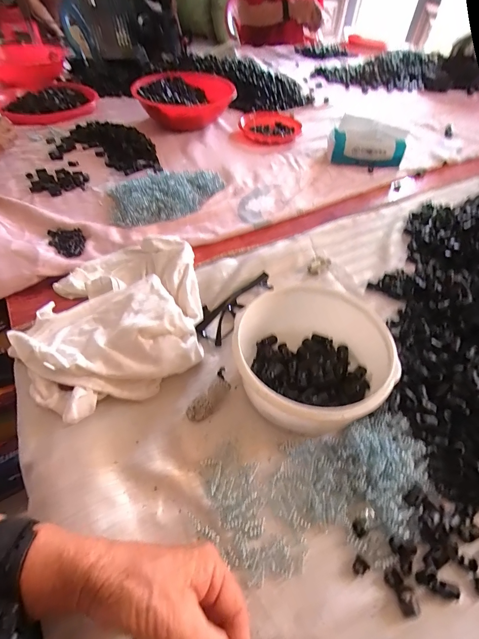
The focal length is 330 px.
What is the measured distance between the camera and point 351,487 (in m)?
0.310

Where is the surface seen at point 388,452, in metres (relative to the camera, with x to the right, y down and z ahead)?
(0.144, 0.128, 0.320)

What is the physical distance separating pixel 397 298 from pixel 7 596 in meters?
0.499

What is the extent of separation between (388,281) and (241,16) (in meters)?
1.560

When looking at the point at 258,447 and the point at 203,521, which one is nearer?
the point at 203,521

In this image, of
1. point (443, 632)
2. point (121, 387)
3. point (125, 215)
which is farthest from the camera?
point (125, 215)

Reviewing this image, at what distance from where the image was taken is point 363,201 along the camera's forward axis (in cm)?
65.8

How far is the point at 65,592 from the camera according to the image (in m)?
0.213

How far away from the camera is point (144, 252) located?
530 mm

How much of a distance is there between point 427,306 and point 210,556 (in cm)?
38.7

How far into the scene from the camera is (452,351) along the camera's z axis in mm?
378

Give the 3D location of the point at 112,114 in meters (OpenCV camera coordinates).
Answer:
(-0.463, -0.747, 1.209)

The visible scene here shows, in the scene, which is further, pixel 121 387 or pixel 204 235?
pixel 204 235

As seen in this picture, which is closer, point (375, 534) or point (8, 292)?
point (375, 534)

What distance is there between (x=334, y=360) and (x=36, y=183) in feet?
2.451

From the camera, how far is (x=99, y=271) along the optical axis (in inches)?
20.06

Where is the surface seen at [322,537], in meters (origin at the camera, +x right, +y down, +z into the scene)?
(0.073, 0.192, 0.293)

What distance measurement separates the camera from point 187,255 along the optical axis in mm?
487

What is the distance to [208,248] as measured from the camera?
1.831 ft

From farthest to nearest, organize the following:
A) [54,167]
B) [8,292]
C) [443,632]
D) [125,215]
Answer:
1. [54,167]
2. [125,215]
3. [8,292]
4. [443,632]

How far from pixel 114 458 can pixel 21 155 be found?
0.870 m

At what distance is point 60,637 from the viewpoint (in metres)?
0.251

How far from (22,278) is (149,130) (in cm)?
63.6
